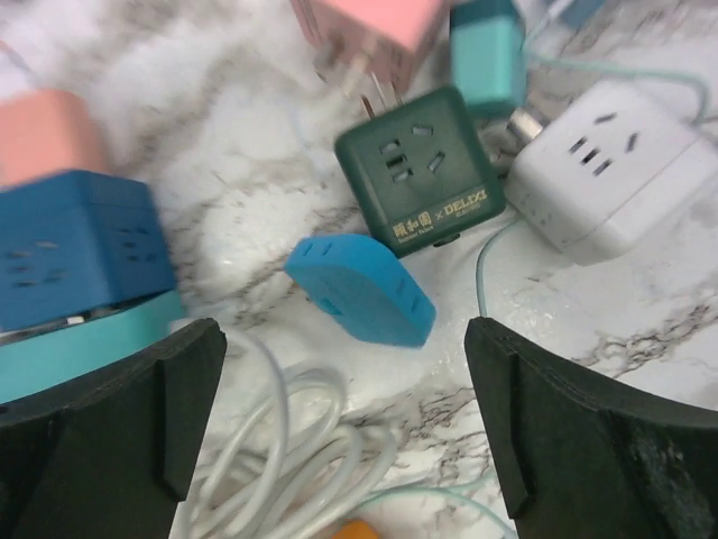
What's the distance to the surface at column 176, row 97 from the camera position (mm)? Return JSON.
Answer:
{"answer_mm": 235}
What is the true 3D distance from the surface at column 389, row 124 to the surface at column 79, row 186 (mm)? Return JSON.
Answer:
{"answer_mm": 132}
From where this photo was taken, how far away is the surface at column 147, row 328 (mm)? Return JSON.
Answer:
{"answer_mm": 201}
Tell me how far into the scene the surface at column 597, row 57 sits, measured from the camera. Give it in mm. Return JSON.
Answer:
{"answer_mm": 223}
